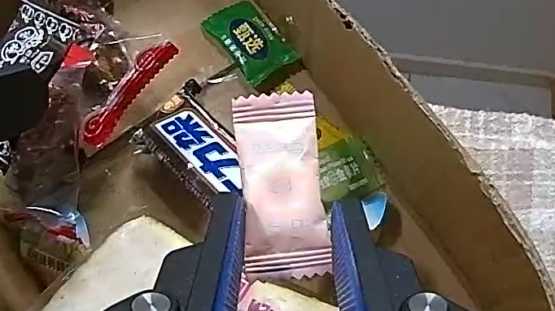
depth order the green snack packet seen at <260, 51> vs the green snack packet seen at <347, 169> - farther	the green snack packet seen at <260, 51>
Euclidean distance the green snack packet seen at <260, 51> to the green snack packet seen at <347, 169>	6.6 cm
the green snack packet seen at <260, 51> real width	2.4 cm
